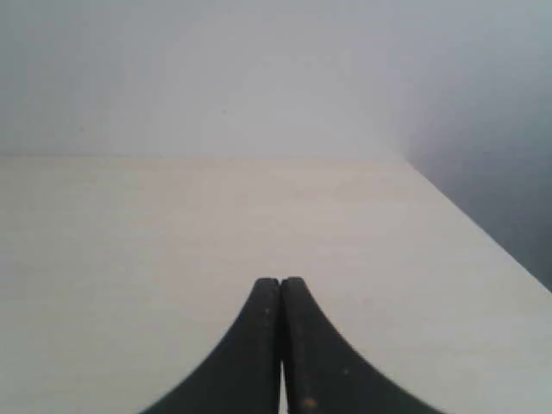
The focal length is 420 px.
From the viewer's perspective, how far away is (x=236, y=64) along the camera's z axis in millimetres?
599

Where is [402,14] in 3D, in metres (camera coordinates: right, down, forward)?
(0.179, -0.248, 0.602)

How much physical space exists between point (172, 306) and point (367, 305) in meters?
0.186

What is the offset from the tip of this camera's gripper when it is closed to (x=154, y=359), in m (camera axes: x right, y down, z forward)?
(-0.096, 0.099, 0.217)

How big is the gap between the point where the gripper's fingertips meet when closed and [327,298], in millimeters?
309

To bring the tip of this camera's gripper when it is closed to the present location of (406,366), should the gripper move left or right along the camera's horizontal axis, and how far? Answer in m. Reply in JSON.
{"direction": "right", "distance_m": 0.108}

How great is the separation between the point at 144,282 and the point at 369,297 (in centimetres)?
22.1

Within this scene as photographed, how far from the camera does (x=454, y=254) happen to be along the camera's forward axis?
1.665 ft

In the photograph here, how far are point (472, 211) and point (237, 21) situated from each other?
0.571 metres

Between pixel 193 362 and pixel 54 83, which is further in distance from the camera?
pixel 54 83

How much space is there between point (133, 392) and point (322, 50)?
1.603 ft

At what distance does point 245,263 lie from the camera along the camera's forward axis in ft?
1.479

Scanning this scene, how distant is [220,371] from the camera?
7.3cm

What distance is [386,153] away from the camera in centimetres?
72.7

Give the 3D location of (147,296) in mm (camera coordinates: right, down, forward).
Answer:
(-117, 97, 395)

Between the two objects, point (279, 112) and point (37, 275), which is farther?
point (279, 112)

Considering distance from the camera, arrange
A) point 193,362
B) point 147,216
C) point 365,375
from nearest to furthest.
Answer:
point 365,375
point 193,362
point 147,216

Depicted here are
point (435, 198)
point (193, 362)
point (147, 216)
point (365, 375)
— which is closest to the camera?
point (365, 375)

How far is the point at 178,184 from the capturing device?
58.5cm

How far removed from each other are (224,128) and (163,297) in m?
0.321

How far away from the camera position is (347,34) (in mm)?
604

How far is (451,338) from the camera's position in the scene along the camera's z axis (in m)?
0.390

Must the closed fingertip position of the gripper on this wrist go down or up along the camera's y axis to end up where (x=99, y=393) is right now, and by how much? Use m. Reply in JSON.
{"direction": "down", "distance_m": 0.111}

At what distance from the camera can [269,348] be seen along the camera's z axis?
8.2 centimetres

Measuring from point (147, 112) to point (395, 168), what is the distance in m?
0.402

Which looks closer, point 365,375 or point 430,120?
point 365,375

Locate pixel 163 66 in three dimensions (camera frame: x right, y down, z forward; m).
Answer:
(-0.152, -0.170, 0.585)
